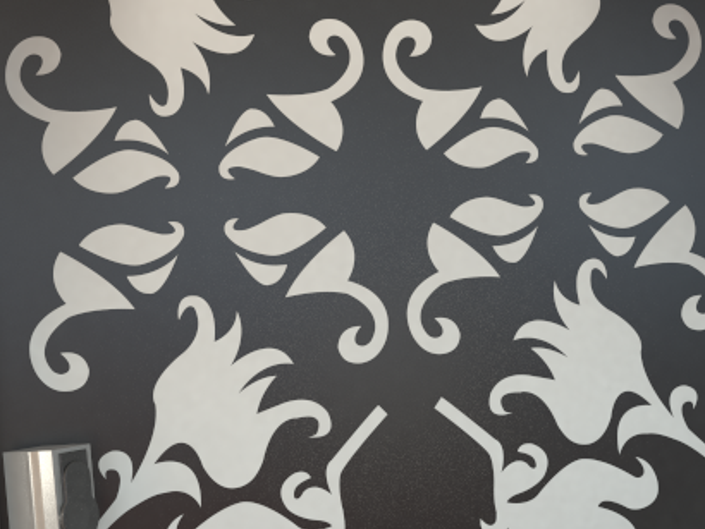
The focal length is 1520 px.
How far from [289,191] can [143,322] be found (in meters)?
0.58

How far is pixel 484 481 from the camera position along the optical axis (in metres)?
4.69

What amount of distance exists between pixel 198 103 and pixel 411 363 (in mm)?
1011

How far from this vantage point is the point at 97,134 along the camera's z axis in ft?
15.0

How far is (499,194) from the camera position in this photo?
474cm

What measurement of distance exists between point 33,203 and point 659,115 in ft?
6.40

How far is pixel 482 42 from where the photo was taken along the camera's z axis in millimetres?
4756

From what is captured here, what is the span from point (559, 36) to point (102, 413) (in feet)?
5.97

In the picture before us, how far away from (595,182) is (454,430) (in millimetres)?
901

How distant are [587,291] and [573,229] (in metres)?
0.20

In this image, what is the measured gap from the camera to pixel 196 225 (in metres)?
4.60

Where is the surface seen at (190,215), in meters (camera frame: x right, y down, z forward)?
(-0.48, -0.15, 4.60)

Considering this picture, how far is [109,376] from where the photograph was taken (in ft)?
14.9

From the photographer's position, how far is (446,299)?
4.70 meters

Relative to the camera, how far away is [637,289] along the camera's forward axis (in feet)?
15.7

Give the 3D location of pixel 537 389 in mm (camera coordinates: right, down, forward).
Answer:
(577, 390, 4730)

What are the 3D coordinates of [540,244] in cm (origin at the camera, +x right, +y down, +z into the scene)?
(59, -6, 476)

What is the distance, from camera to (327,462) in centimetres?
462
